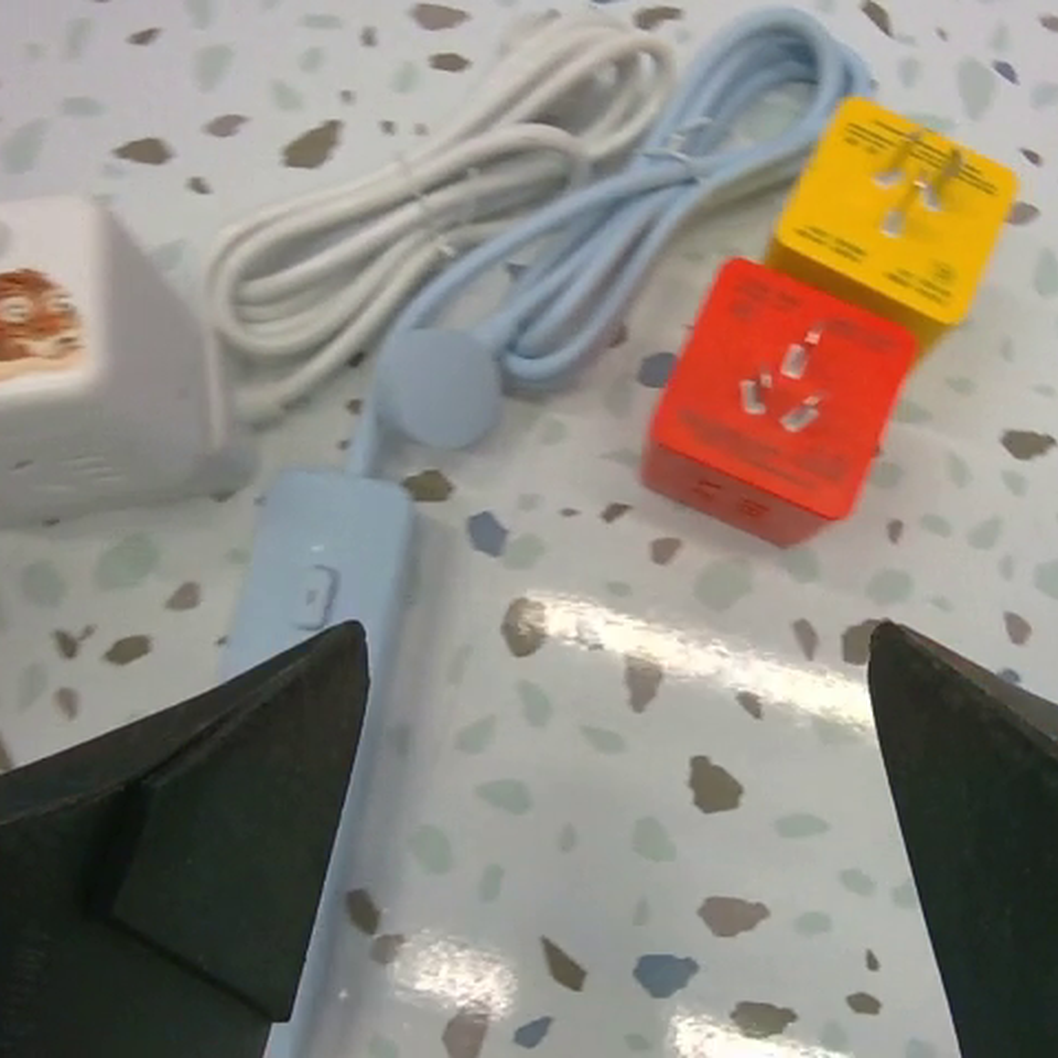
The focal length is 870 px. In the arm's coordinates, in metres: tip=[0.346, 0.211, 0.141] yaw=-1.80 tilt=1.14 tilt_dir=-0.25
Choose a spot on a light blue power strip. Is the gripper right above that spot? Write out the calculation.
Light blue power strip: at (329, 563)
Where the gripper would land: (600, 705)
Error right in the picture ≈ -0.080 m
Error up in the picture ≈ 0.038 m
Picture right, in the arm's axes = (cos(yaw), sin(yaw)) = (cos(-1.80), sin(-1.80)) = (-0.227, -0.974)
Picture up, in the arm's axes = (-sin(yaw), cos(yaw)) = (0.974, -0.227)
Move = error right * picture right + error up * picture up = -0.080 * (-0.227, -0.974) + 0.038 * (0.974, -0.227) = (0.055, 0.069) m
Goal = tip + move = (0.346, 0.211) + (0.055, 0.069) = (0.401, 0.280) m
Distance to move = sqrt(0.055^2 + 0.069^2) = 0.088 m
Lined up (within 0.02 m)? 0.088 >= 0.02, so no
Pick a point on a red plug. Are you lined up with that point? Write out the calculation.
Red plug: at (774, 406)
Where the gripper would land: (600, 705)
Error right in the picture ≈ 0.046 m
Error up in the picture ≈ 0.075 m
Picture right, in the arm's axes = (cos(yaw), sin(yaw)) = (cos(-1.80), sin(-1.80)) = (-0.227, -0.974)
Picture up, in the arm's axes = (-sin(yaw), cos(yaw)) = (0.974, -0.227)
Move = error right * picture right + error up * picture up = 0.046 * (-0.227, -0.974) + 0.075 * (0.974, -0.227) = (0.063, -0.062) m
Goal = tip + move = (0.346, 0.211) + (0.063, -0.062) = (0.409, 0.149) m
Distance to move = sqrt(0.063^2 + (-0.062)^2) = 0.088 m
Lined up (within 0.02 m)? 0.088 >= 0.02, so no
